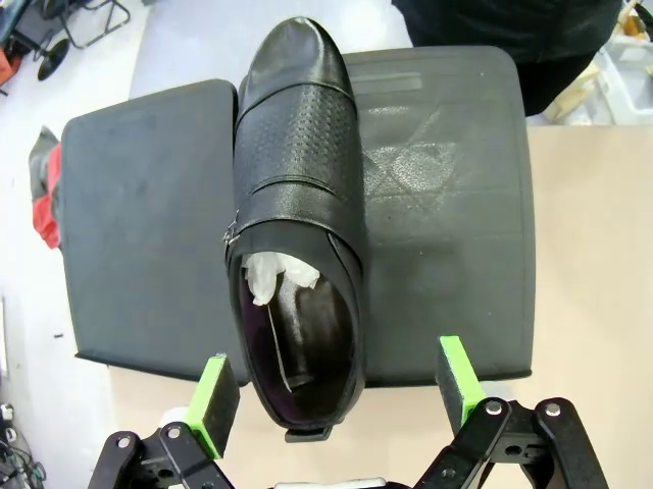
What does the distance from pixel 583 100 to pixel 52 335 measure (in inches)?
105.47

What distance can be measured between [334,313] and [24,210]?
2.404m

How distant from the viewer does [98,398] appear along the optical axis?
1.420 meters

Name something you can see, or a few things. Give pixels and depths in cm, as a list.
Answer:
- stand (450, 204): 25.0 cm

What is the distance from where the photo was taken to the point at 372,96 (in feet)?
0.829

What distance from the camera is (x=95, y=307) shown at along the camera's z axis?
12.45 inches

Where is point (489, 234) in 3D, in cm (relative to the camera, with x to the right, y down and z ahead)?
(11.4, -1.1, 24.6)

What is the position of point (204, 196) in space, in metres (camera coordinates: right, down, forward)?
(-0.097, -0.043, 0.279)

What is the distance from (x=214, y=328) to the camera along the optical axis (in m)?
0.291

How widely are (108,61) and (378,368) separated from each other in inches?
91.57

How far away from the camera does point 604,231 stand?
0.990ft

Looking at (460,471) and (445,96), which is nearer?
(460,471)

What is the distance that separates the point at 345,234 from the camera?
0.185 meters

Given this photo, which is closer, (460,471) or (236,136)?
(460,471)

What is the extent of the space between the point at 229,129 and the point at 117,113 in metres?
0.123

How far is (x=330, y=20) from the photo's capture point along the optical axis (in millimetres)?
1416

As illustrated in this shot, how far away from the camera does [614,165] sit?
0.306 meters

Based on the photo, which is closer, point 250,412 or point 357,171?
point 357,171
